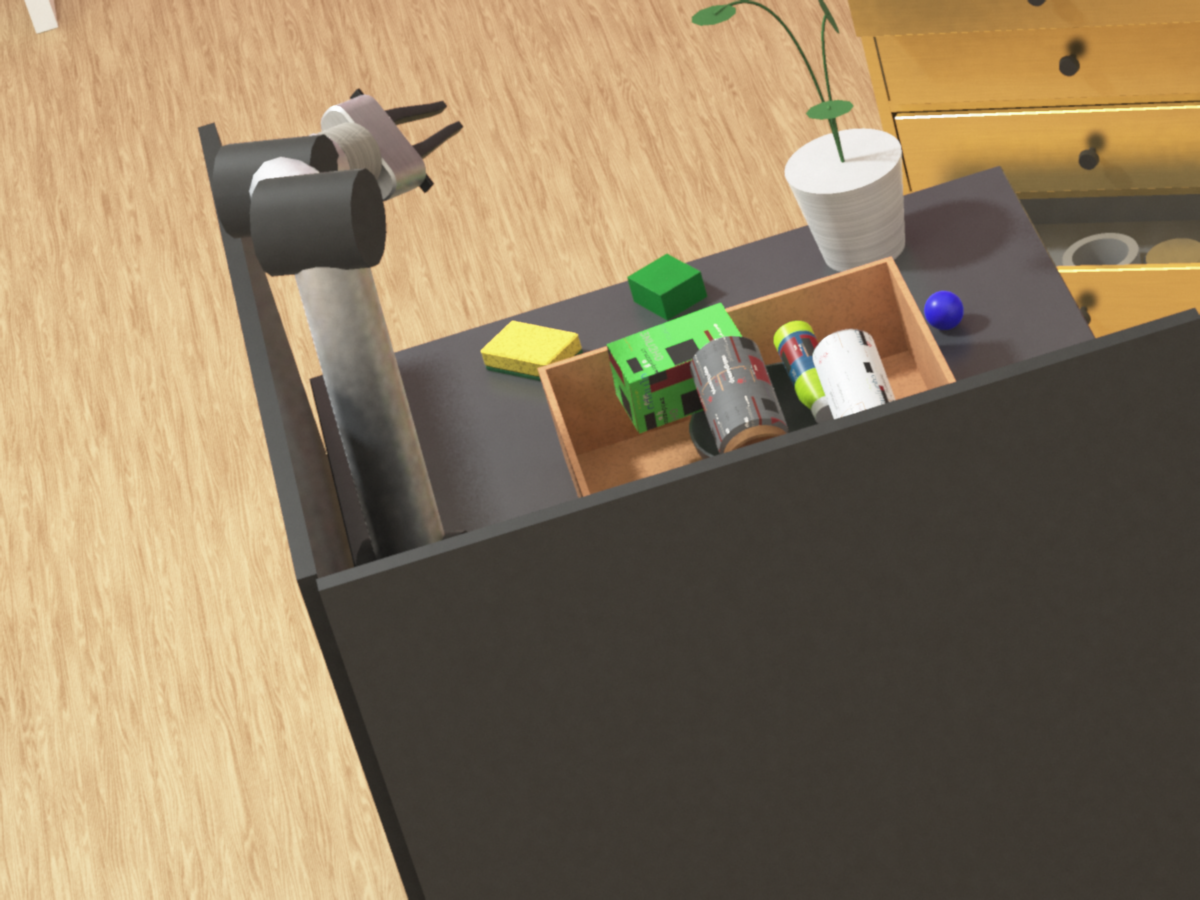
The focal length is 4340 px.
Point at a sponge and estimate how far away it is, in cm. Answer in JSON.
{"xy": [529, 349], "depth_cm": 487.4}
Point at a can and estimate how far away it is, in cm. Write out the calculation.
Location: (851, 372)
Edge pixels: (821, 381), (880, 360)
Apparent span = √((880 − 821)² + (381 − 360)²) = 63 px
Actual span ≈ 6.4 cm
Depth = focal length × actual span / apparent span = 4340 × 6.4 / 63 = 440.9 cm
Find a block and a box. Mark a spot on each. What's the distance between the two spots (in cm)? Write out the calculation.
Block: pixel (667, 286), depth ≈ 489.9 cm
Box: pixel (664, 366), depth ≈ 455.1 cm
Offset in the image plane ≈ 9.7 cm
Depth offset = 489.9 − 455.1 = 34.8 cm
Total distance = √(offset in the image plane² + depth offset²) = √(9.7² + 34.8²) = 36.1 cm
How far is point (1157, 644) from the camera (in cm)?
420.9
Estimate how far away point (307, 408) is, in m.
4.922
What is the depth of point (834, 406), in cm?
447.7
